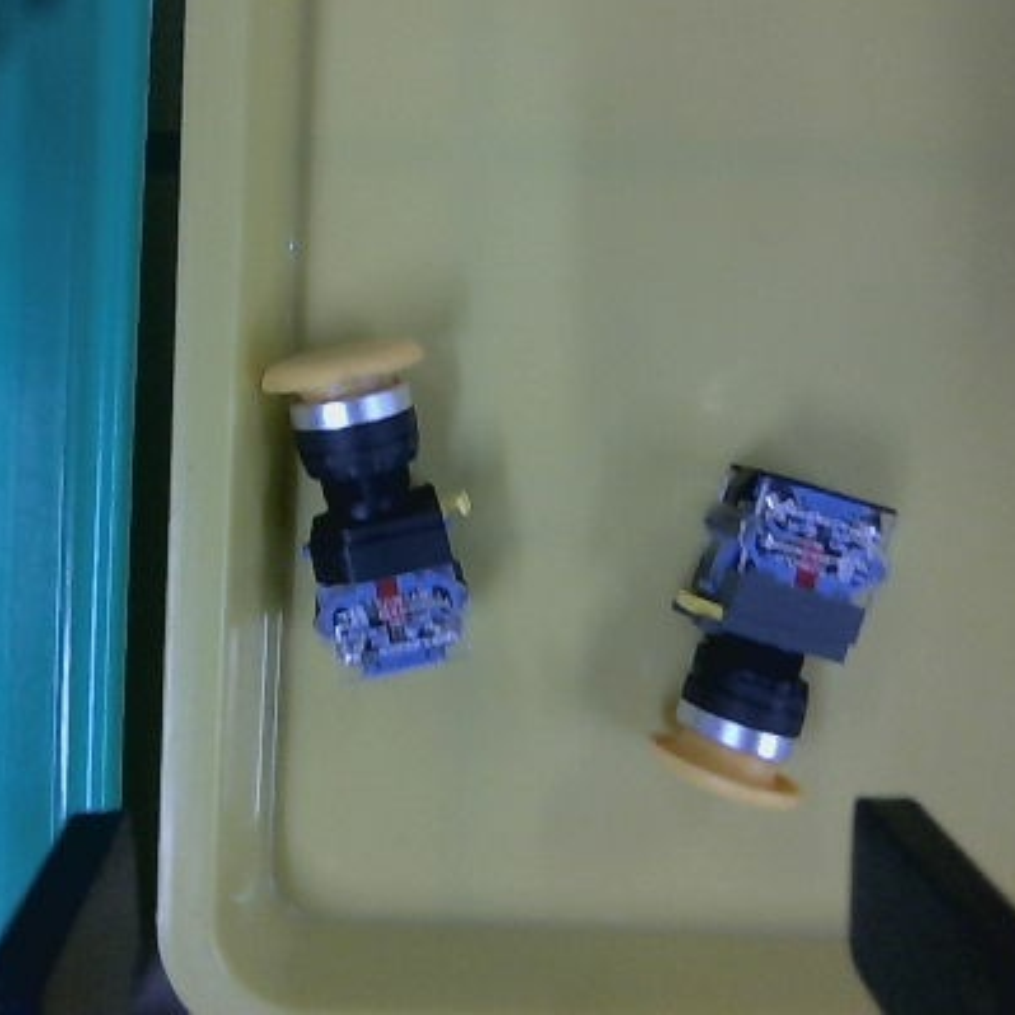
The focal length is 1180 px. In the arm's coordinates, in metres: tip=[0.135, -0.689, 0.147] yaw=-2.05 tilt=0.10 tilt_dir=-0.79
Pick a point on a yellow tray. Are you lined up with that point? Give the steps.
Yellow tray: pixel (761, 131)
Spot straight below the gripper: (434, 645)
Error right in the picture ≈ 0.085 m
Error up in the picture ≈ 0.122 m
Picture right, in the arm's axes = (cos(yaw), sin(yaw)) = (cos(-2.05), sin(-2.05)) = (-0.461, -0.887)
Picture up, in the arm's axes = (-sin(yaw), cos(yaw)) = (0.887, -0.461)
Move = error right × picture right + error up × picture up = 0.085 × (-0.461, -0.887) + 0.122 × (0.887, -0.461) = (0.069, -0.132) m
Target = tip + move = (0.135, -0.689) + (0.069, -0.132) = (0.204, -0.821) m
Length of the move = √(0.069² + (-0.132)²) = 0.149 m
Lined up (within 0.02 m)? 0.149 ≥ 0.02, so no
